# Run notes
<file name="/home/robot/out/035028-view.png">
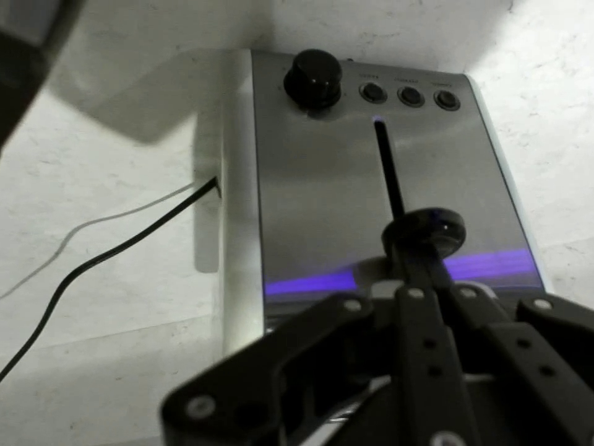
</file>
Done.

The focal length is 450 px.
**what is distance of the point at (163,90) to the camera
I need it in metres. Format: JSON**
{"estimate_m": 0.291}

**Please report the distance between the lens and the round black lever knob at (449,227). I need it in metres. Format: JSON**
{"estimate_m": 0.158}

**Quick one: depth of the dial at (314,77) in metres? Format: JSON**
{"estimate_m": 0.218}

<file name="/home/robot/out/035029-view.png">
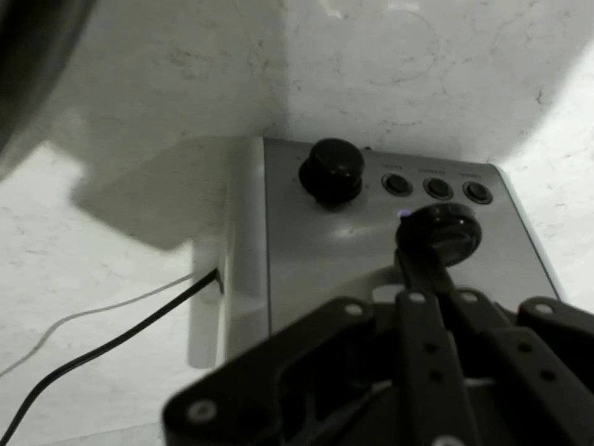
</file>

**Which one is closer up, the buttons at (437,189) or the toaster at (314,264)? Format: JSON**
{"estimate": "toaster"}

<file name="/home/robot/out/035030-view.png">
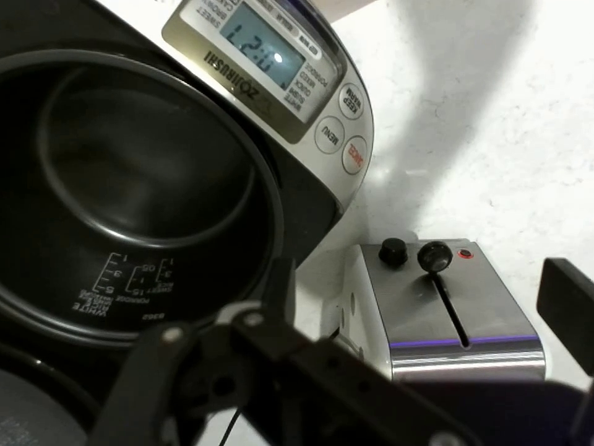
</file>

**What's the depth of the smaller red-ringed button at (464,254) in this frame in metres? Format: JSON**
{"estimate_m": 0.451}

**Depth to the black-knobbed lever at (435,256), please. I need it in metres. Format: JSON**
{"estimate_m": 0.408}

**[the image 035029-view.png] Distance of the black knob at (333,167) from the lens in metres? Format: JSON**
{"estimate_m": 0.193}

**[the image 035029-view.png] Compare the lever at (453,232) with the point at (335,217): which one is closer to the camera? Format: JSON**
{"estimate": "lever at (453,232)"}

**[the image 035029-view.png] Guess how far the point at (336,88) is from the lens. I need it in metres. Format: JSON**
{"estimate_m": 0.227}

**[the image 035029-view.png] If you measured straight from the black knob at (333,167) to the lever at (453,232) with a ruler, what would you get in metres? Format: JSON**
{"estimate_m": 0.060}

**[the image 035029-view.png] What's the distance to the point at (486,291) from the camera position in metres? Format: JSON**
{"estimate_m": 0.187}

